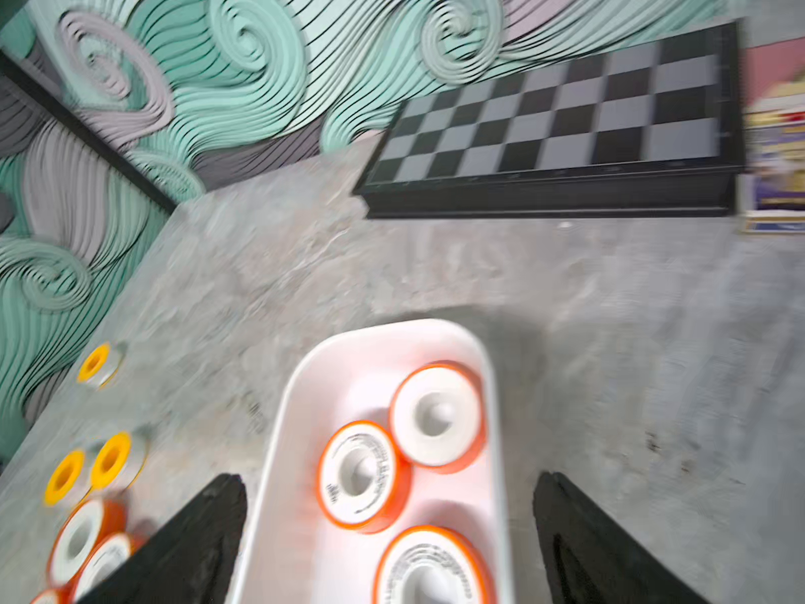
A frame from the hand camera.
Input: Which horizontal and vertical shift centers the end effector on the orange-rimmed sealing tape at (430, 564)?
A: right: 29 mm / down: 146 mm B: left: 29 mm / down: 146 mm C: left: 29 mm / up: 146 mm D: right: 29 mm / up: 146 mm
Output: A
Input: How far is it from the fingertips to the small yellow plastic spool at (118, 462)?
A: 437 mm B: 55 mm C: 110 mm D: 219 mm
Output: A
Input: Please estimate how far the orange-rimmed white-faced spool at (363, 483) lies ahead of the gripper tips along its pointing axis.
A: 65 mm B: 108 mm C: 39 mm
Output: B
